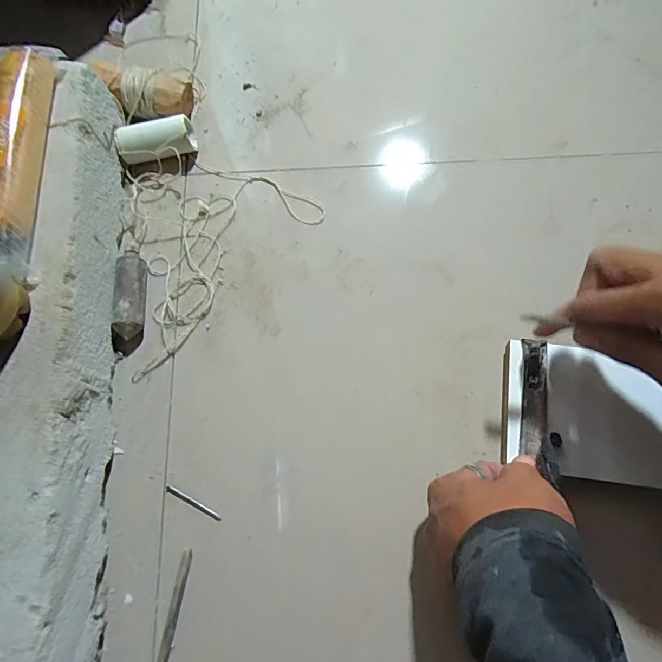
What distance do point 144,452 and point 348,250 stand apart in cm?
23.9

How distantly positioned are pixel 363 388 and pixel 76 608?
24.2cm

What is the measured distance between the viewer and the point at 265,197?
393 millimetres

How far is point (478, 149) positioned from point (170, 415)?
1.193 ft

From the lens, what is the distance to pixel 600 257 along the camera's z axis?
0.903 ft

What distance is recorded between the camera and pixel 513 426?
1.057 feet

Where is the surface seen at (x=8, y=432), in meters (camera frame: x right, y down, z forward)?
(-0.205, 0.065, 0.268)

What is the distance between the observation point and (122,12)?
448 mm

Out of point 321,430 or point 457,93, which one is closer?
point 321,430

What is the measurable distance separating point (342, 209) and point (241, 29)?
23.9 cm

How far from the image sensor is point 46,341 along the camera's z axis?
28.6cm

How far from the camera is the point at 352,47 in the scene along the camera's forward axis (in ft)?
1.435

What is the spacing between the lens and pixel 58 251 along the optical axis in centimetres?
30.3

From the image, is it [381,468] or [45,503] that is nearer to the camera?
[45,503]

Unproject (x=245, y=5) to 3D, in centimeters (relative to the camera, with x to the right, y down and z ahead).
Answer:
(-9.3, -35.2, 45.6)

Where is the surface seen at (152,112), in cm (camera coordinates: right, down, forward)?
(-16.7, -20.5, 39.5)

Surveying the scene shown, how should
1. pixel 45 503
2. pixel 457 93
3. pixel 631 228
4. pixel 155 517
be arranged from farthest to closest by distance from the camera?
pixel 457 93 → pixel 631 228 → pixel 155 517 → pixel 45 503

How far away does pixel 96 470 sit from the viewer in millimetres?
309

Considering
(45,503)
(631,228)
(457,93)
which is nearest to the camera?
(45,503)

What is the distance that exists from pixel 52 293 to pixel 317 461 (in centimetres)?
22.8

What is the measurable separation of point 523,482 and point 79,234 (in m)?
0.346

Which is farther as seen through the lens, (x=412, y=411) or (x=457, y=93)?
(x=457, y=93)

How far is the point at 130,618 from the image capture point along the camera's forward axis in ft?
1.003
